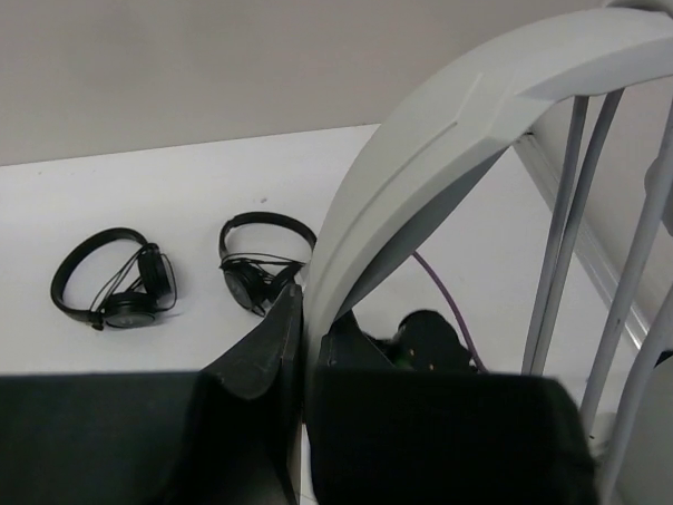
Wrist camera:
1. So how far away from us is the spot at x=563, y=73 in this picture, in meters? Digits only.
0.081
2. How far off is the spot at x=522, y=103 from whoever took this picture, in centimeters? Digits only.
8.3
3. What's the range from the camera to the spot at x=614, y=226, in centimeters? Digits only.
80.2
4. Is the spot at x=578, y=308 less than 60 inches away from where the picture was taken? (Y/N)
Y.
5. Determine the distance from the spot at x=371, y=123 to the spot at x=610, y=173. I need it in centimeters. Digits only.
45.1
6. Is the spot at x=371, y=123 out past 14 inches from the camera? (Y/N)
Y.
